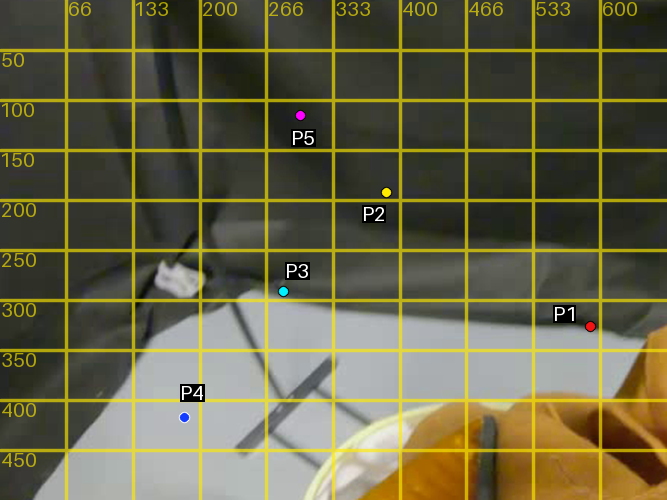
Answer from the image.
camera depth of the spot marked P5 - 860mm
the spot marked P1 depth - 977mm
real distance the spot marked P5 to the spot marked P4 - 756mm
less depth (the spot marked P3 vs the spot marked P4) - the spot marked P4
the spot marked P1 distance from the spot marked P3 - 742mm
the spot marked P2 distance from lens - 942mm
